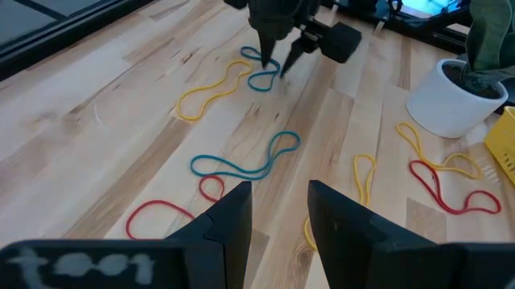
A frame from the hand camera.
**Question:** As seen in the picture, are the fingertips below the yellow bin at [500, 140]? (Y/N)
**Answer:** Y

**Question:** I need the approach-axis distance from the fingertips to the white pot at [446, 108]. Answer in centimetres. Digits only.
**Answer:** 26.0

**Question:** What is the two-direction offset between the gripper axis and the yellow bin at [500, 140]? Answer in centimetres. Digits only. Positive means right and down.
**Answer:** (32.8, 5.9)

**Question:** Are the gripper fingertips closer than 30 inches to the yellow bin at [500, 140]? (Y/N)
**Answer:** Y

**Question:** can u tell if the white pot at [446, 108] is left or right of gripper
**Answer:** right

